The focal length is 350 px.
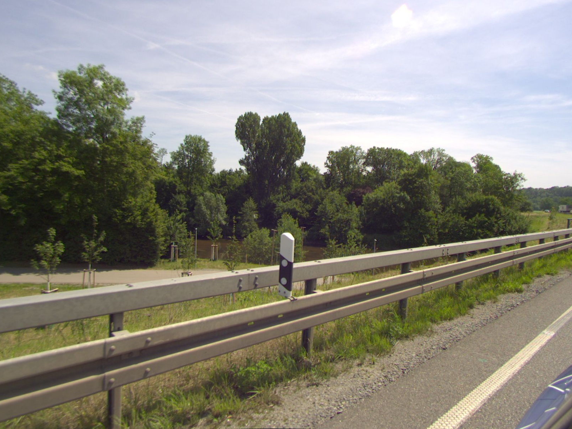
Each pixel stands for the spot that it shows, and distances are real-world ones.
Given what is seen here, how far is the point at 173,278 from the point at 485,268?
2930cm

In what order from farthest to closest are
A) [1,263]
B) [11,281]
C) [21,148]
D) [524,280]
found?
[21,148]
[1,263]
[11,281]
[524,280]

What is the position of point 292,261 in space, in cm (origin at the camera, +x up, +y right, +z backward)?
(-590, 84, -4620)

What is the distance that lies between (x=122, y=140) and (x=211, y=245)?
14.3m

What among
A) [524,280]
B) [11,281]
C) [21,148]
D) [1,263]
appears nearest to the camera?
[524,280]

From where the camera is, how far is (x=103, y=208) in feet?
108

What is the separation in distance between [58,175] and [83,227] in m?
8.40

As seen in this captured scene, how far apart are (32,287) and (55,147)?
1374 cm

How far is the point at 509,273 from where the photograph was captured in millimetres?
8151

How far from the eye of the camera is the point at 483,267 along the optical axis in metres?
6.33

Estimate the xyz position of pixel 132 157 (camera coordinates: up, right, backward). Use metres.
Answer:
(5.57, -15.59, -35.31)

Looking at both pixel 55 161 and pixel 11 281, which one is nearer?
pixel 11 281

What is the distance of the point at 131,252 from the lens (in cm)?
3542

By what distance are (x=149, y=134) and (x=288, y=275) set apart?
20.1 meters

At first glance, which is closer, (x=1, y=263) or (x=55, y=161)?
(x=1, y=263)

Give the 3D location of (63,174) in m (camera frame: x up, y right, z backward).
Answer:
(3.91, -22.72, -35.37)

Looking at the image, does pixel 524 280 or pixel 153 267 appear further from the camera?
pixel 153 267

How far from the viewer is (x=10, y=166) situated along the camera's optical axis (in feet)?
98.8

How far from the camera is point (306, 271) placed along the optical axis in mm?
38607

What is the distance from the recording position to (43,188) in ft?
123

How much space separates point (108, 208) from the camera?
33.6 metres

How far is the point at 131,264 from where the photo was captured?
115 ft

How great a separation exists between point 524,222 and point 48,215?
88.4 meters
